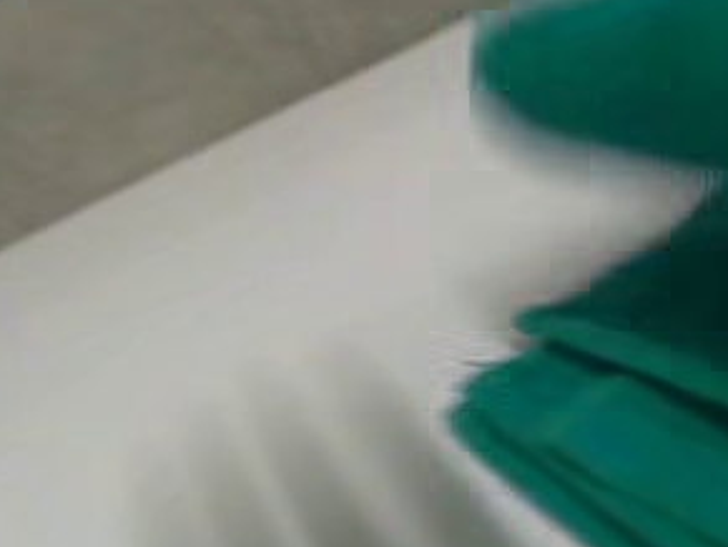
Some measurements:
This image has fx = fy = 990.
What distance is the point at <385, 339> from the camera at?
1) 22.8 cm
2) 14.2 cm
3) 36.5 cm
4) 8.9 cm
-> 3
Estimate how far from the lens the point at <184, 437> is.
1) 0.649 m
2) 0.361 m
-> 2
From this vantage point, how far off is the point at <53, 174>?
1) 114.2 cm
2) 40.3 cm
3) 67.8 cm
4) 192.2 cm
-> 3
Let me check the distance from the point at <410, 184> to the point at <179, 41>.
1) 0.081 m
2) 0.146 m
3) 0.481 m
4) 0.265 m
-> 4
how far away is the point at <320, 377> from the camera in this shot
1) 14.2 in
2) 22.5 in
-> 1
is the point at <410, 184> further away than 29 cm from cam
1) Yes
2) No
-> 1
